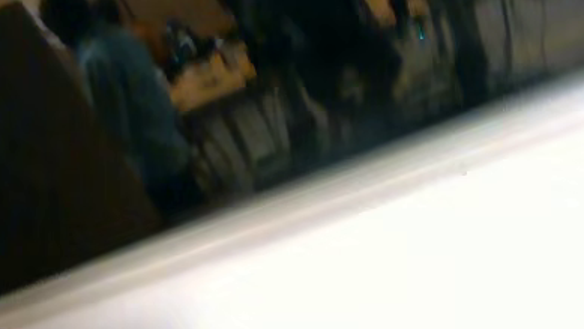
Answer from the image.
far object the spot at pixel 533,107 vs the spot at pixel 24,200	spot at pixel 24,200
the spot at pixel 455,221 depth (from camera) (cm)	58.4
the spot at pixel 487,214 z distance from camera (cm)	58.0
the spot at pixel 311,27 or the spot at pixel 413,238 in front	spot at pixel 413,238
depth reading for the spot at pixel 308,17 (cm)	140.5
